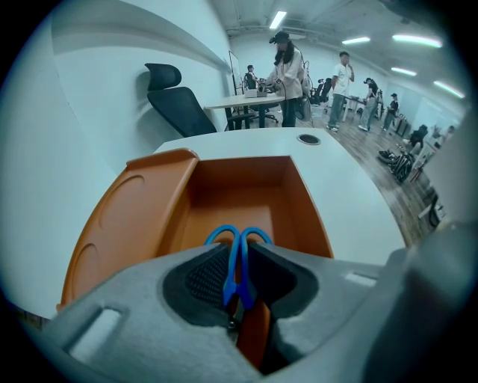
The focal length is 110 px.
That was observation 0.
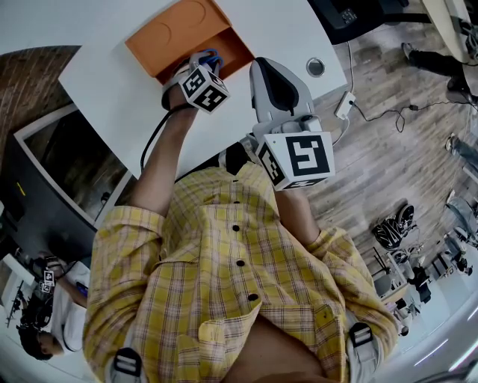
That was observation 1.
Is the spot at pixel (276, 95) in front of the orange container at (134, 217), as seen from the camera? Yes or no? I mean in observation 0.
no
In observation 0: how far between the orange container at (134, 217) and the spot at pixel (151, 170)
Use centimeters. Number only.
7.1
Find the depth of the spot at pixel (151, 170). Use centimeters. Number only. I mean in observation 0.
12.8
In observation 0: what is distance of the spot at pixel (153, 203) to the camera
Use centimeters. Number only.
9.2
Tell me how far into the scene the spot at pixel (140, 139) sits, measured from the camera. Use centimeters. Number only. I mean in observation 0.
45.3
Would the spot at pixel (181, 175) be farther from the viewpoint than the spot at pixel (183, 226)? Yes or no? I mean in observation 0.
no
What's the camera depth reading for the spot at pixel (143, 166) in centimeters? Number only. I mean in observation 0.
13.8
